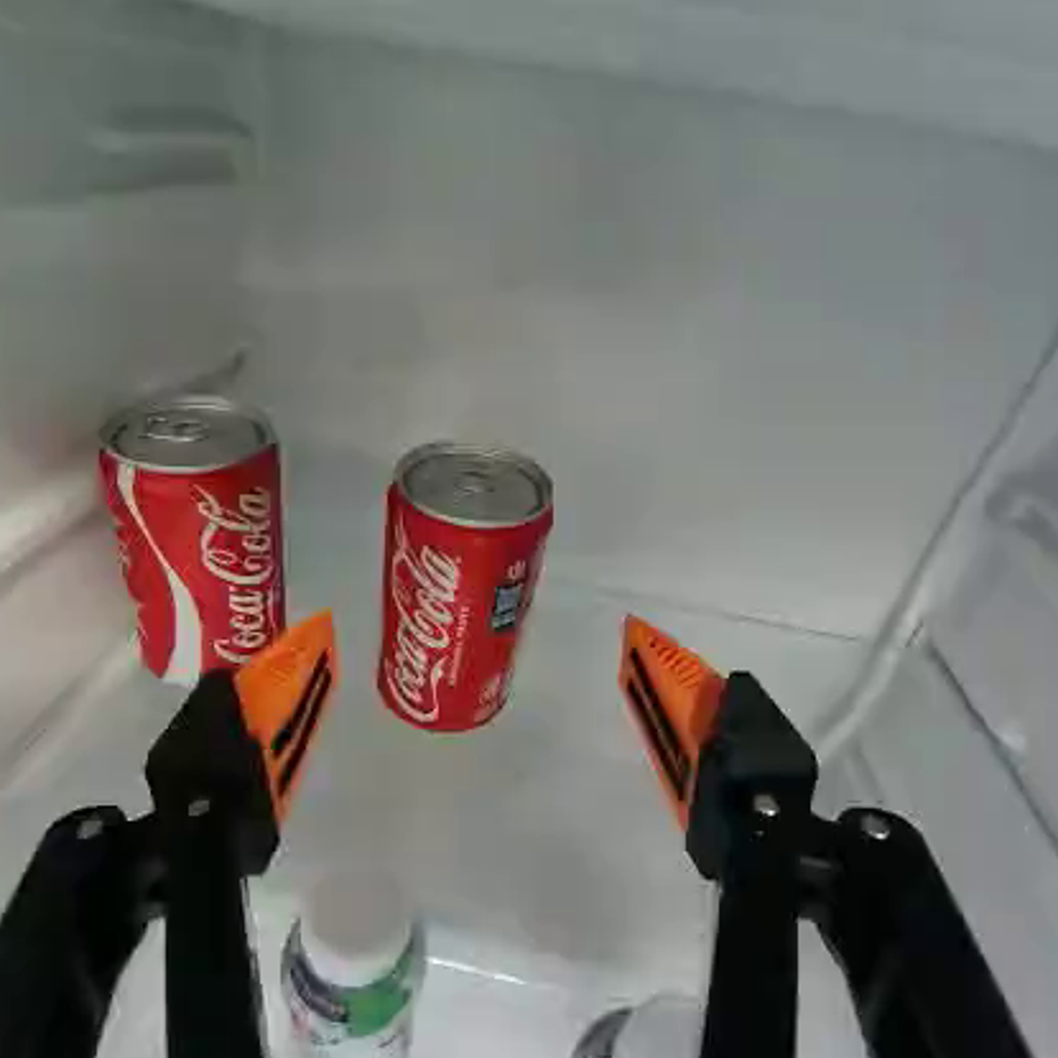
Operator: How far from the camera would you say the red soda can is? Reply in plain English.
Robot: The camera is 208 millimeters from the red soda can.
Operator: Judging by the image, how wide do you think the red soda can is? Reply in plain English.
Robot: Just about 53 millimeters.
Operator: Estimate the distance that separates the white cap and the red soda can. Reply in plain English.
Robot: Close to 127 millimeters.
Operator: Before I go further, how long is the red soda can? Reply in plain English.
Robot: around 114 millimeters
